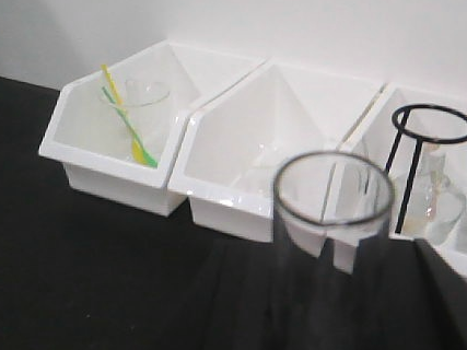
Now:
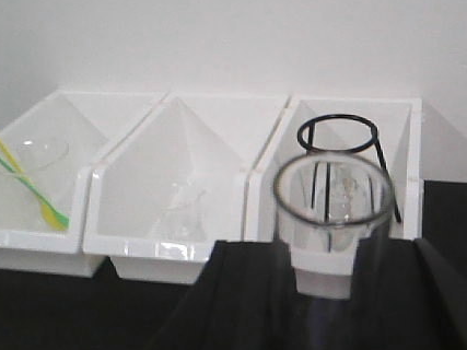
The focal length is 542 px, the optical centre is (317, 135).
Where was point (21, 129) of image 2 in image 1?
[127, 68]
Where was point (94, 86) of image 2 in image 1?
[199, 42]
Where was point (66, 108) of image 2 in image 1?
[169, 58]
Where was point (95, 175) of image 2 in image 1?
[192, 120]
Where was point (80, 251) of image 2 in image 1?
[165, 187]
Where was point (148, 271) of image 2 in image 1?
[222, 221]
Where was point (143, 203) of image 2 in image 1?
[227, 158]
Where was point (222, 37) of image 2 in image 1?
[331, 12]
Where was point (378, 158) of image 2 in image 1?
out of view
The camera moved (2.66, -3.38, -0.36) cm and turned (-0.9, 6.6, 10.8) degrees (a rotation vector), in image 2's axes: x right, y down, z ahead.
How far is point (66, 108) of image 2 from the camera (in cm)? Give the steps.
Same point in image 1: (169, 58)
Lens distortion: small
With the camera's turn undone = (169, 58) rotated by (0.9, -6.6, -10.8) degrees = (86, 82)
Shift in y = 82 - 108 = -26 px
Pixels from centre = 82 - 135 = -53 px
Depth = (focal length · move down - pixels from centre · move ahead) / shift = (542 · (-3.38) - (-53) · (-0.36)) / (-26) = (-1831.96 - 19.08) / (-26) = -1851.04 / (-26) = 71.2 cm
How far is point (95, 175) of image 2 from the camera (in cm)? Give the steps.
Same point in image 1: (192, 120)
Lens distortion: small
With the camera's turn undone = (192, 120) rotated by (0.9, -6.6, -10.8) degrees = (123, 141)
Shift in y = 141 - 175 = -34 px
Pixels from centre = 141 - 135 = 6 px
Depth = (focal length · move down - pixels from centre · move ahead) / shift = (542 · (-3.38) - 6 · (-0.36)) / (-34) = (-1831.96 - (-2.16)) / (-34) = -1829.8 / (-34) = 53.8 cm
